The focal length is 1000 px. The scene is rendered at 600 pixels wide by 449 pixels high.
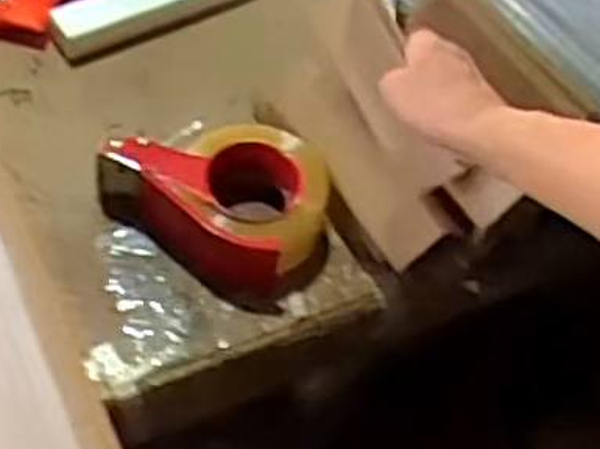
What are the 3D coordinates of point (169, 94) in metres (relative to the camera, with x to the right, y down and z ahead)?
(-0.117, -0.116, 0.878)

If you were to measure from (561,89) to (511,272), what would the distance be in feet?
0.532

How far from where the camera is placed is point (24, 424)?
61.1cm

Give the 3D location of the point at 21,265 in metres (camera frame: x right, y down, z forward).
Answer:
(-0.207, 0.031, 0.728)

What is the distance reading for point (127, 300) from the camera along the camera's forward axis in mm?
756

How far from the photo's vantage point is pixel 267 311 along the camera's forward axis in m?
0.764

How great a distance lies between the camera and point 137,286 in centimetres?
76.2

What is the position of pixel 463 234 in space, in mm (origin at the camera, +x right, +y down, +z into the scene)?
(123, 7, 768)

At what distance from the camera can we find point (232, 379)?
75.4 cm

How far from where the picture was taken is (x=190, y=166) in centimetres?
76.5

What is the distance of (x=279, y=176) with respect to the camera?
2.671ft

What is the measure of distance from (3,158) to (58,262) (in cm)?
10.2

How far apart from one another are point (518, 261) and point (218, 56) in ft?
1.051

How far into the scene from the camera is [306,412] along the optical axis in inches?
45.75

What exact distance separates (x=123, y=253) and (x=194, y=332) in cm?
8.7

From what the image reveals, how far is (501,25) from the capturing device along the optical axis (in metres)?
0.797
